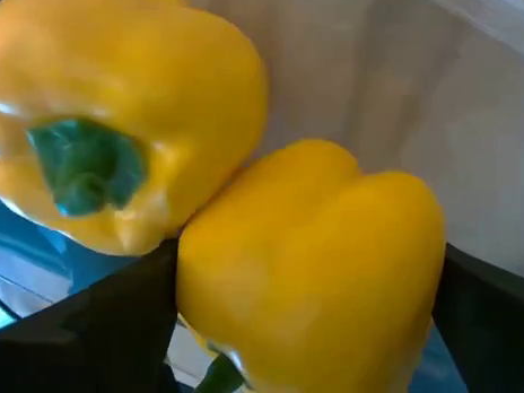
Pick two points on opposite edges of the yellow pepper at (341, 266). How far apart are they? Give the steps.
True size ≈ 6.6 cm
Edges: (177, 266), (442, 266)
Apparent size = 442 − 177 = 265 px
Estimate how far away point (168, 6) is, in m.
0.089
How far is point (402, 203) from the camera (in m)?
0.087
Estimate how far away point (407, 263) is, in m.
0.083
